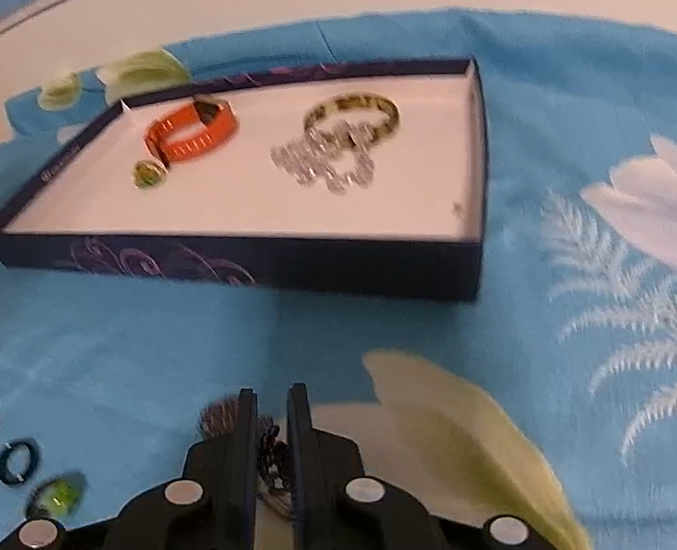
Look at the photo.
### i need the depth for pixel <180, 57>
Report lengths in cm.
That's 40.8 cm.

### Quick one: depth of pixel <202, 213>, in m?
Around 0.253 m.

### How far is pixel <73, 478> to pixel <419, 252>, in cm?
Roughly 15.7 cm.

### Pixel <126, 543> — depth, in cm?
It's 5.7 cm away.

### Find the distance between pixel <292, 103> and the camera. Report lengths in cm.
Its depth is about 32.5 cm.

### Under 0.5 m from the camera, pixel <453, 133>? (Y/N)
Y

